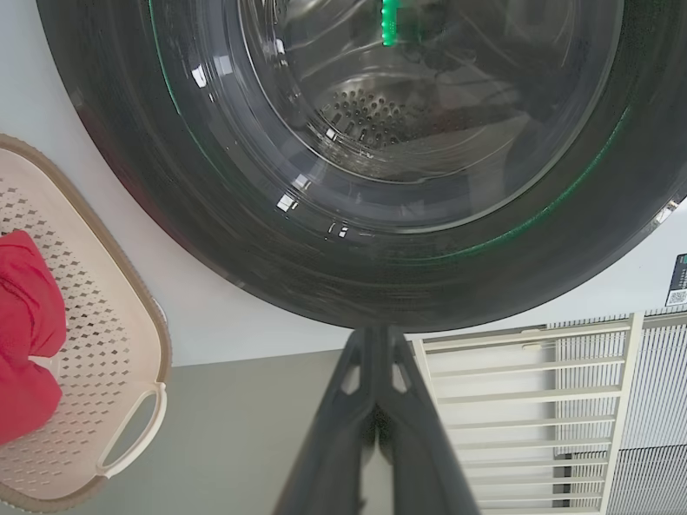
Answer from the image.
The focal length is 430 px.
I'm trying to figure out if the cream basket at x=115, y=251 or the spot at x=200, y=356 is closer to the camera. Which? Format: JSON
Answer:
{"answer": "cream basket at x=115, y=251"}
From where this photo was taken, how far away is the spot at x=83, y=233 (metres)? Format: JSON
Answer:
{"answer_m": 0.453}
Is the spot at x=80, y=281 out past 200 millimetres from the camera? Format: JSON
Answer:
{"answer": true}
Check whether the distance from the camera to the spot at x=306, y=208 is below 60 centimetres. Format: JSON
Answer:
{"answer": true}
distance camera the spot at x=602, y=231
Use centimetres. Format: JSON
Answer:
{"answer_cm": 34.3}
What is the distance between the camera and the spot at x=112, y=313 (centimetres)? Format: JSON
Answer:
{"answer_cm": 49.5}
